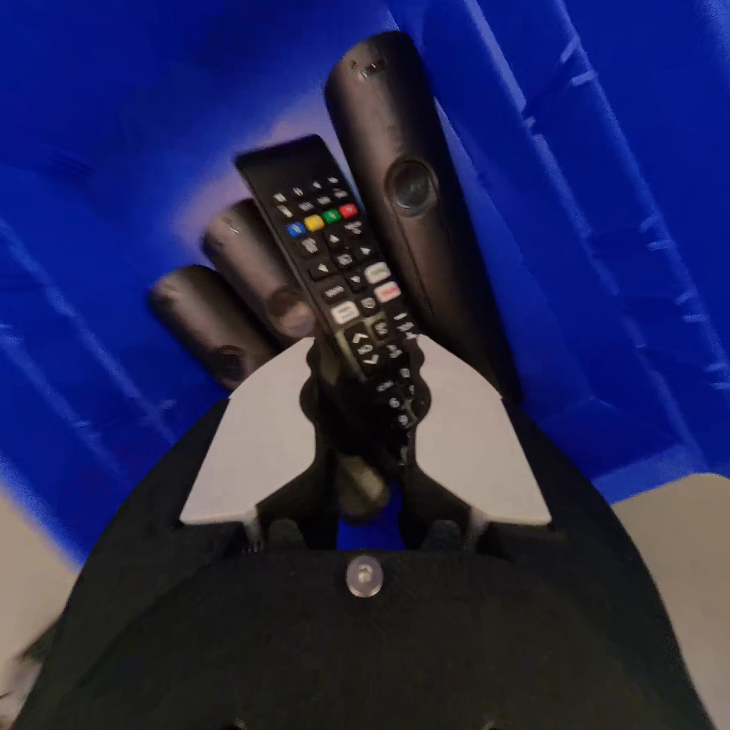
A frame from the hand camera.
In this picture, how far from the camera is pixel <142, 29>? Use centimeters. Answer in JSON.
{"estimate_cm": 13.4}

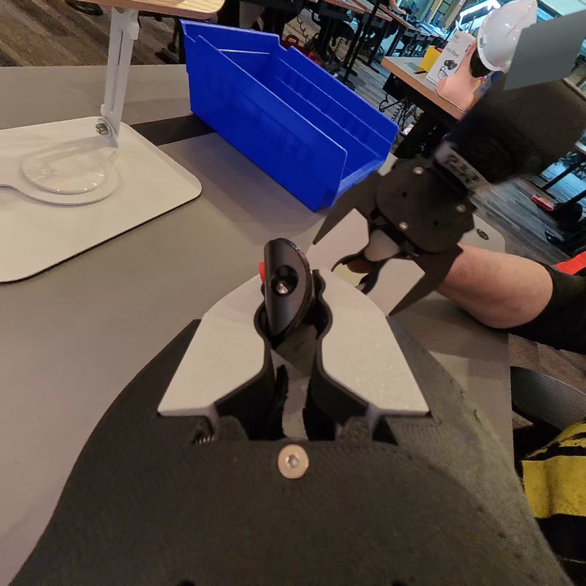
In this picture, how far from the camera is pixel <518, 195>? Use centimeters. Answer in JSON.
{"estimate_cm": 377.2}

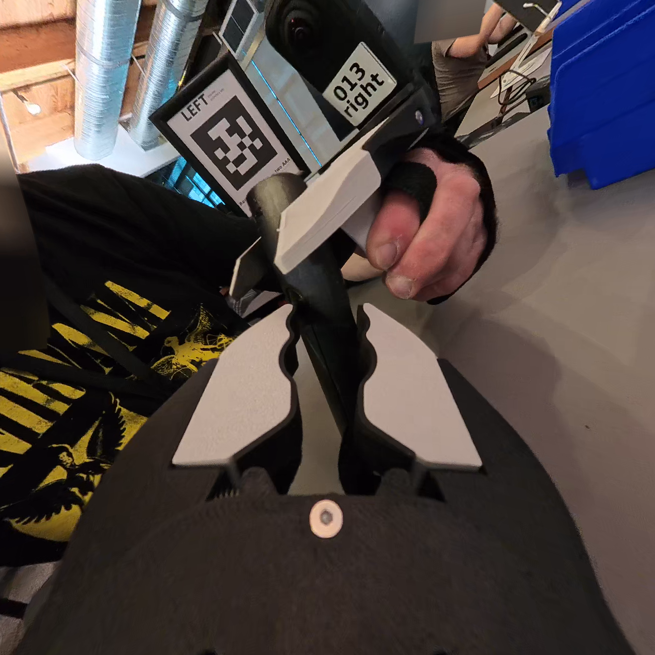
In this picture, how far from the camera is pixel <181, 594>? Use centimeters. Answer in JSON.
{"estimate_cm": 4.1}

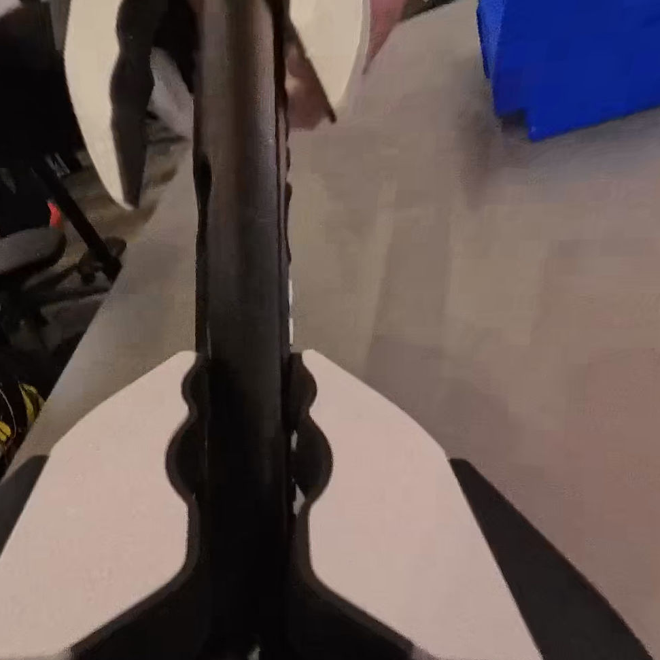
In this picture, how far from the camera is pixel <592, 170>? Use centimeters. Answer in JSON.
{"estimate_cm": 35.2}

